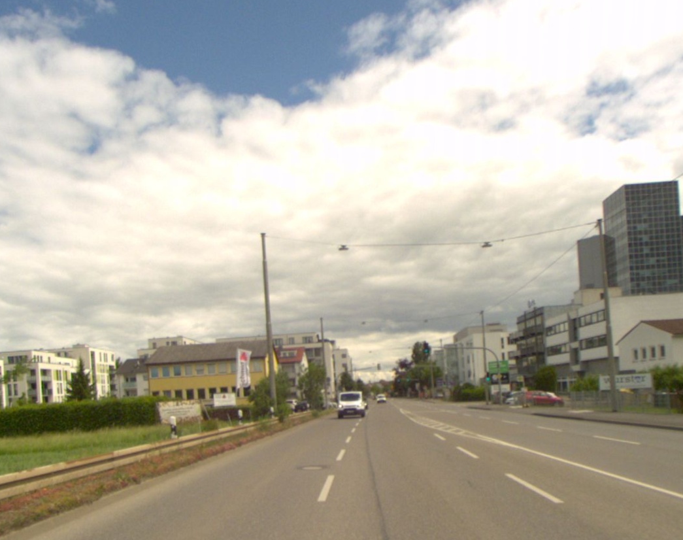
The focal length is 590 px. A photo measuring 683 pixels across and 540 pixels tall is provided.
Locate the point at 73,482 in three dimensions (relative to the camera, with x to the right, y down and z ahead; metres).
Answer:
(-4.30, 3.35, 8.90)

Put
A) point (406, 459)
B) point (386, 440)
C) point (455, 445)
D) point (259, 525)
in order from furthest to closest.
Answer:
point (386, 440) > point (455, 445) > point (406, 459) > point (259, 525)

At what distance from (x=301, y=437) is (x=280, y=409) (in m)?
7.00

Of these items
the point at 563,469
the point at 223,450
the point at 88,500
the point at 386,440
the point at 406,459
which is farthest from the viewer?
the point at 386,440

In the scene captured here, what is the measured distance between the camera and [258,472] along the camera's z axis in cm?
1263

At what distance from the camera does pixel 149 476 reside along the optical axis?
35.1 feet

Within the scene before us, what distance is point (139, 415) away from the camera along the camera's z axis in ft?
187

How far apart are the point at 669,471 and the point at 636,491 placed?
2846mm

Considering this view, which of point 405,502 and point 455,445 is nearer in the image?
point 405,502

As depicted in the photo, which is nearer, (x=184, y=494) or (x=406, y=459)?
(x=184, y=494)

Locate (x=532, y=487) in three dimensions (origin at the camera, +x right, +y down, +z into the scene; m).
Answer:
(3.25, 3.69, 9.71)

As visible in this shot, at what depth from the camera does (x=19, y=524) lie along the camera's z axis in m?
6.72

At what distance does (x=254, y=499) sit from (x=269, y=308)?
23.1 meters

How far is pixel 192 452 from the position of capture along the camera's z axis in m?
14.7

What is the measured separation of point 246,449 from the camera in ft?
60.8

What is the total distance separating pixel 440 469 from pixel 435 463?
0.89 metres

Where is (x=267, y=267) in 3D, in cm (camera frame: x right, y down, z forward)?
(-406, 2, 3267)

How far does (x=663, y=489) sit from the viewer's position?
29.8 feet

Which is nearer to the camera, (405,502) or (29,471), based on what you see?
(405,502)

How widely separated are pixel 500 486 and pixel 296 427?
21740 millimetres

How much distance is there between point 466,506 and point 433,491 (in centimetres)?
162

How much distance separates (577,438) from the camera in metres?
18.9

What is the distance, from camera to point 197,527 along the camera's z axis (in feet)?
24.0
